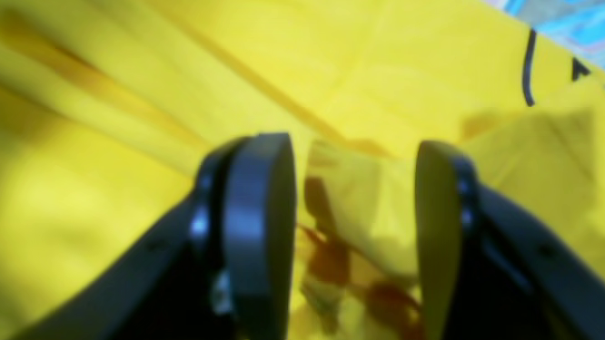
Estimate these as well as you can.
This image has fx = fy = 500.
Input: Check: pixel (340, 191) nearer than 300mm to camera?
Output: Yep.
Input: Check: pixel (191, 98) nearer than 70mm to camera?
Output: Nope.
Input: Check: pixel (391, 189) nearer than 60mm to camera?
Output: Nope.
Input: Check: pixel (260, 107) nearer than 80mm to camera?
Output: Nope.
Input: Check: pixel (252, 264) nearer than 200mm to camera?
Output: Yep.
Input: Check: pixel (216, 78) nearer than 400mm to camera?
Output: Yep.
